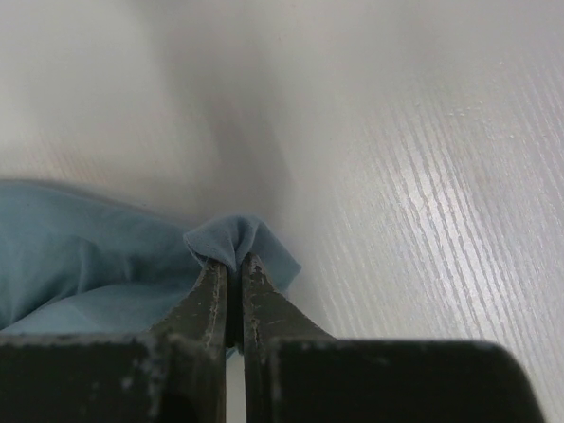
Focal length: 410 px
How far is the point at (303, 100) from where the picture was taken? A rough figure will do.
192 mm
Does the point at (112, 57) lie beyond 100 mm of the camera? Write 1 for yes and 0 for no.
1
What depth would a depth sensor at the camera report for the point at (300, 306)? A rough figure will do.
204 mm
